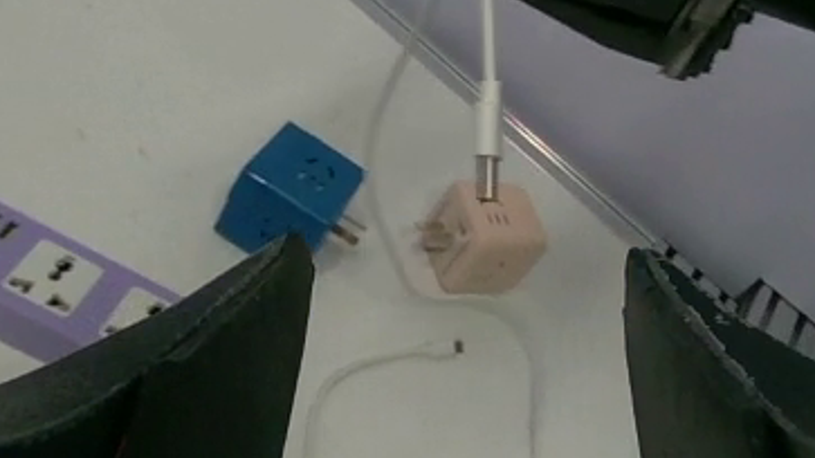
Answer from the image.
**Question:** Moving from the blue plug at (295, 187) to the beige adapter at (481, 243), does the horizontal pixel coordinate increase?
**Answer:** yes

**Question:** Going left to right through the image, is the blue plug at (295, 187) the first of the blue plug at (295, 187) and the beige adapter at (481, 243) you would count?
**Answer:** yes

